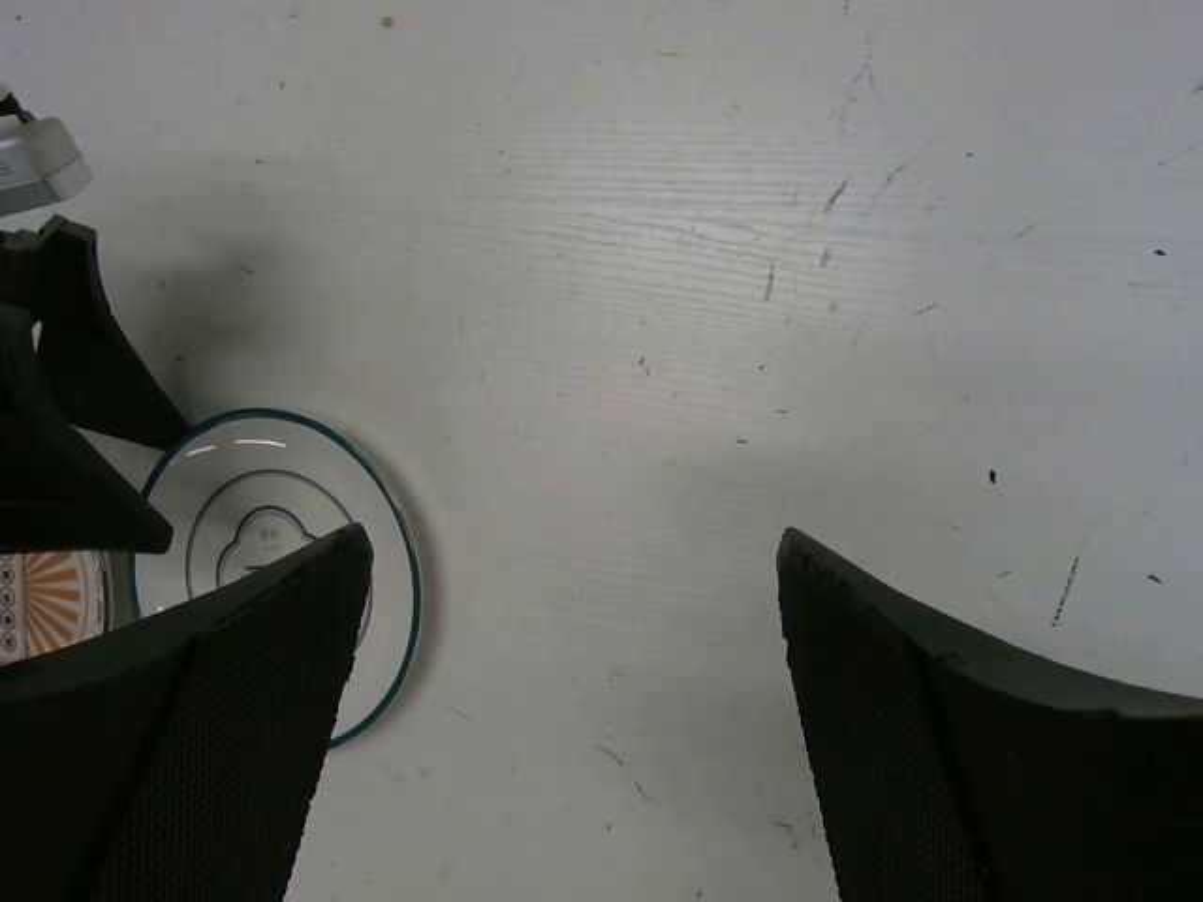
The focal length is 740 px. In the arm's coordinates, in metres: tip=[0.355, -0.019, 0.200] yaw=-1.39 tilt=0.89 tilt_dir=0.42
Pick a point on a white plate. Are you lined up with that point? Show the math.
White plate: pixel (256, 483)
Where the gripper would land, going straight down: (705, 485)
Error right in the image: about -0.244 m
Error up in the image: about -0.005 m
Image right, in the arm's axes = (cos(yaw), sin(yaw)) = (cos(-1.39), sin(-1.39)) = (0.180, -0.984)
Image up, in the arm's axes = (-sin(yaw), cos(yaw)) = (0.984, 0.180)
Move = error right * image right + error up * image up = -0.244 * (0.180, -0.984) + (-0.005) * (0.984, 0.180) = (-0.049, 0.239) m
New position = tip + move = (0.355, -0.019) + (-0.049, 0.239) = (0.306, 0.220) m
Distance to move = sqrt((-0.049)^2 + 0.239^2) = 0.244 m
Lined up (within 0.02 m)? 0.244 >= 0.02, so no
